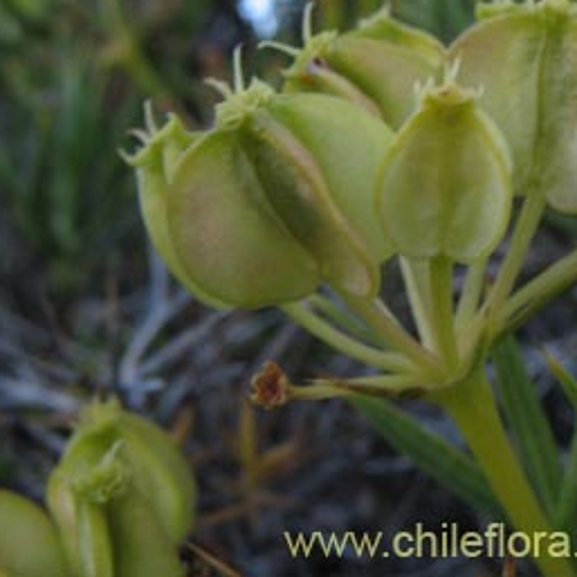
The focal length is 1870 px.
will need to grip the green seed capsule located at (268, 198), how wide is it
About 10mm.
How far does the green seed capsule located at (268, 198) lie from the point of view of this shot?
About 86mm.
